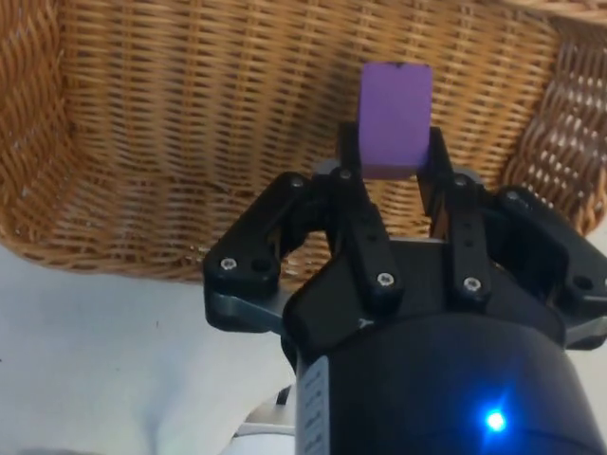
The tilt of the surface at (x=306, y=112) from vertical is 88°.
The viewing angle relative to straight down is 38°.
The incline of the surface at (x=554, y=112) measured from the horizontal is 62°.
